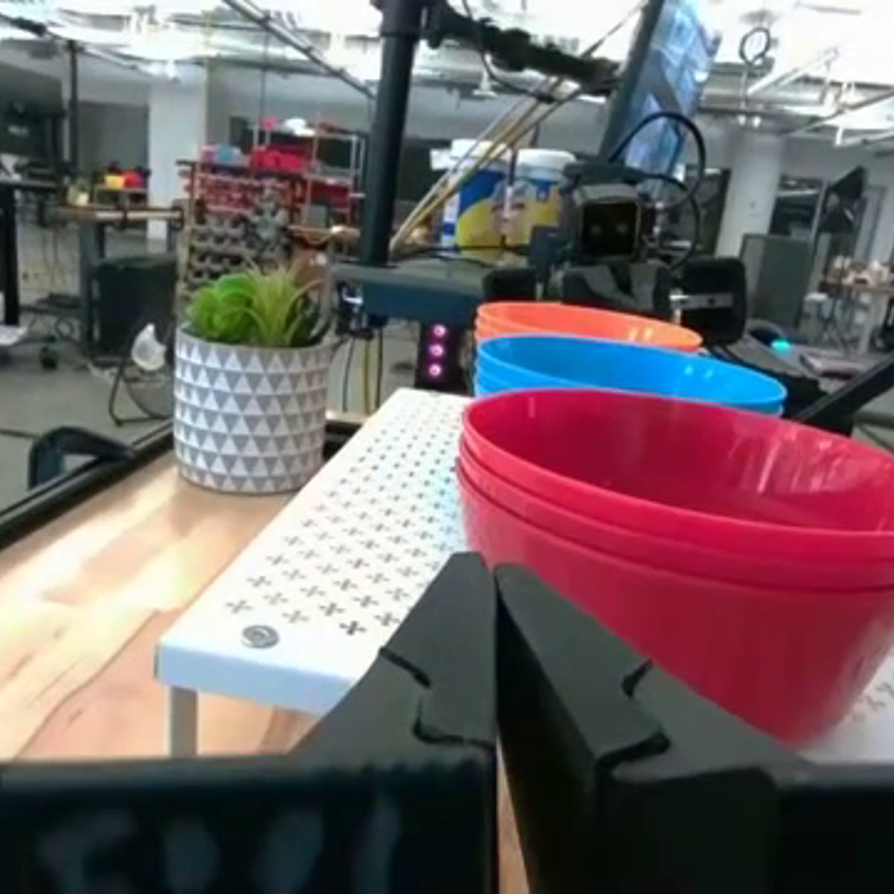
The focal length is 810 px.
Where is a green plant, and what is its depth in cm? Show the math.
Location: (257, 311)
Edge pixels: (189, 307), (321, 307)
Size in pixels = 321 - 189 = 132 px
Real size ≈ 11.1 cm
Depth = focal length × real size / size in pixels = 810 × 11.1 / 132 = 68.1 cm
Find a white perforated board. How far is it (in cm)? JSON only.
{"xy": [274, 644], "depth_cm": 20.4}
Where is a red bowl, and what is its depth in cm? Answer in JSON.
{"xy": [713, 475], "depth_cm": 25.1}
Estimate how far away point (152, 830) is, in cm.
3.6
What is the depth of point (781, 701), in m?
0.16
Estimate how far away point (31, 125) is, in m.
3.87
